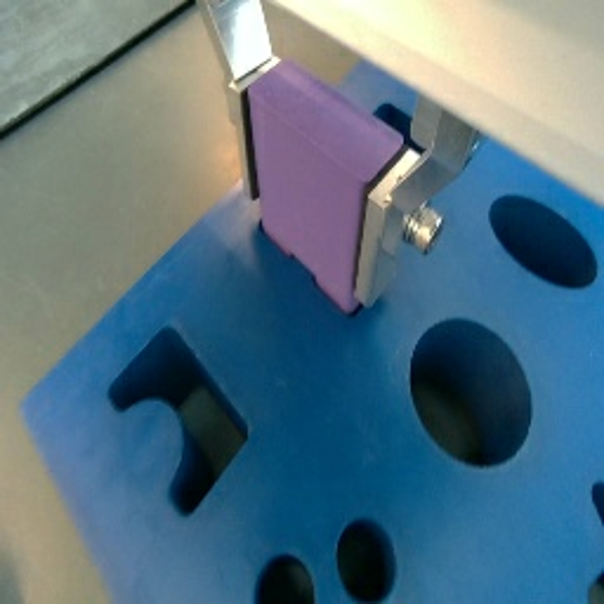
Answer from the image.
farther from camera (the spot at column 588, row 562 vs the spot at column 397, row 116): the spot at column 397, row 116
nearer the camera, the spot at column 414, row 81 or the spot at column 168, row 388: the spot at column 414, row 81
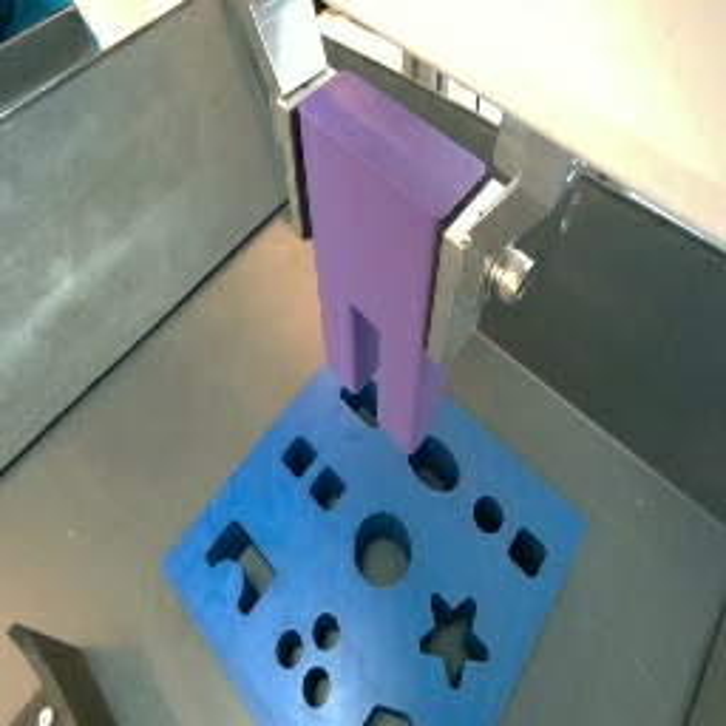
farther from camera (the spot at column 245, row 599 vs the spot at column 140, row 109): the spot at column 140, row 109
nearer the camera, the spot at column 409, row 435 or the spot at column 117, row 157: the spot at column 409, row 435
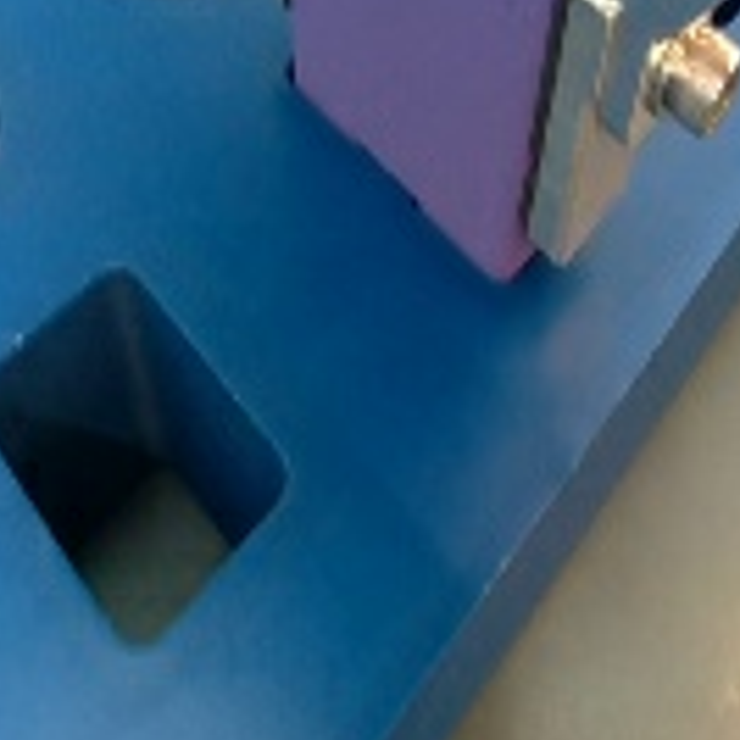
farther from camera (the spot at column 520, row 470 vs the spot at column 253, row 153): the spot at column 253, row 153
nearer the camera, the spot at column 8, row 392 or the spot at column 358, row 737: the spot at column 358, row 737
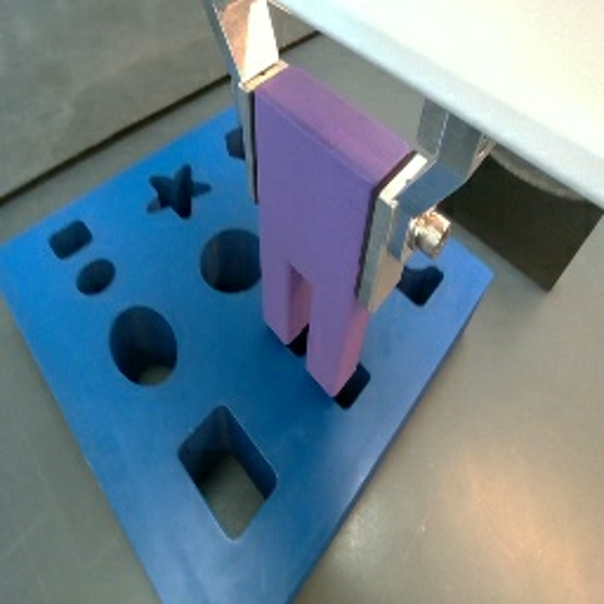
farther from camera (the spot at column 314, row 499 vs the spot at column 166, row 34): the spot at column 166, row 34
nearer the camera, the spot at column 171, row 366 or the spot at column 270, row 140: the spot at column 270, row 140
